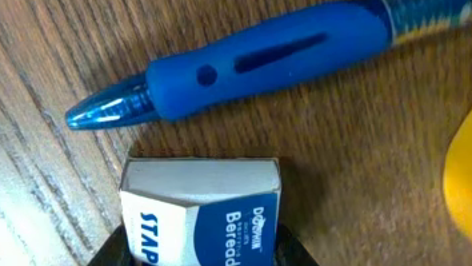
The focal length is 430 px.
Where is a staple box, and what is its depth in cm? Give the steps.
Position in the image: (200, 233)
Edges: (127, 245), (275, 245)
Size in pixels = 275 − 127 = 148 px
Physical size ≈ 2.7 cm
Depth = focal length × physical size / size in pixels = 430 × 2.7 / 148 = 7.8 cm
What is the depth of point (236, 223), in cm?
7.6
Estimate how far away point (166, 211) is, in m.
0.076
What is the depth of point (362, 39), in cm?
7.2
